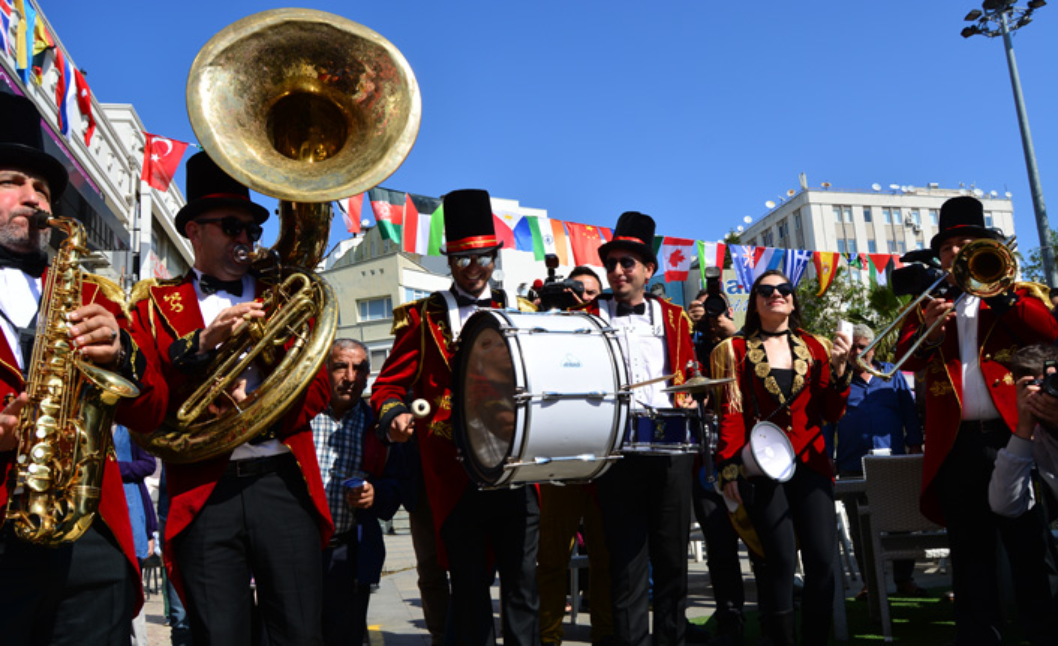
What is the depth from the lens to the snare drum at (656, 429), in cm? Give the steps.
Edge pixels: (624, 433), (701, 434)
True size parallel to the image plane ≈ 37.6 cm
Size in pixels = √((701 − 624)² + (434 − 433)²) = 77 px
Focal length ≈ 860 px
Distance from the camera = focal length × true size ÷ size in pixels = 860 × 37.6 ÷ 77 = 419.9 cm
